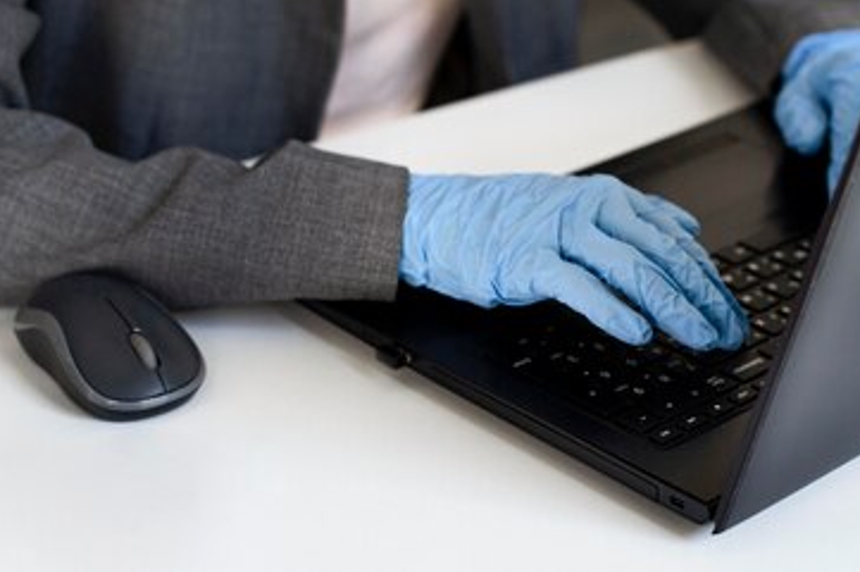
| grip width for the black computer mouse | 0.2 ft. |
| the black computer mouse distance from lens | 4.6 ft. |
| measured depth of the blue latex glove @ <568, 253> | 4.8 ft. |
